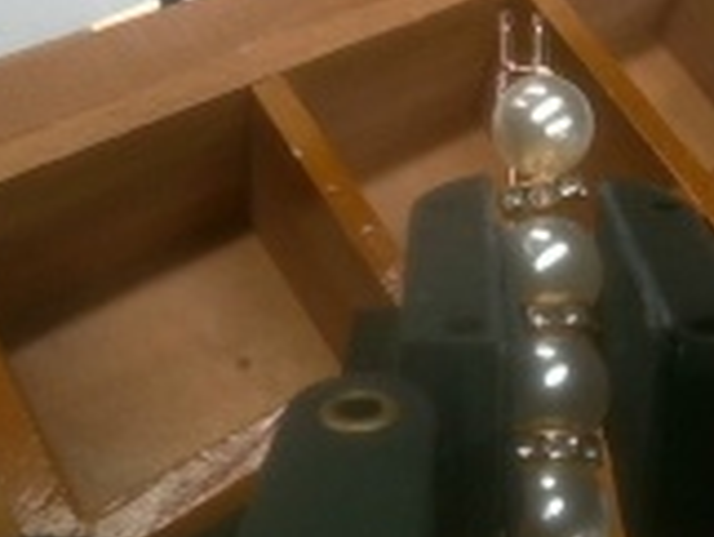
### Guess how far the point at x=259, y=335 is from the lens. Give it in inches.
8.2

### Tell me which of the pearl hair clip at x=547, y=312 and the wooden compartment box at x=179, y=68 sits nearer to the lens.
pearl hair clip

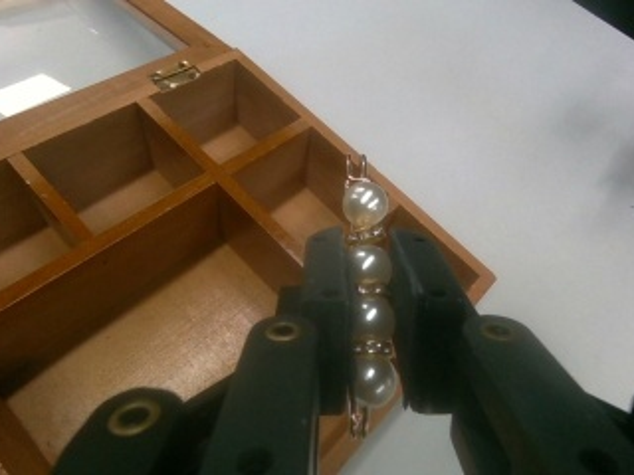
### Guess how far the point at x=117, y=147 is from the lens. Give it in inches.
8.9

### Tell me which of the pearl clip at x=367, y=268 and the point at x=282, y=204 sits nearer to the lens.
pearl clip at x=367, y=268

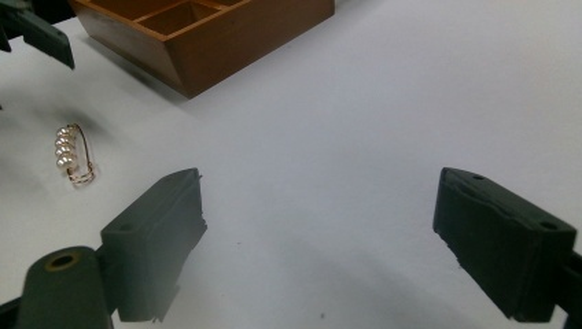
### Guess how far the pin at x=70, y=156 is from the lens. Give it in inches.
8.6

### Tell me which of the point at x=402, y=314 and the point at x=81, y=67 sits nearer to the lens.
point at x=402, y=314

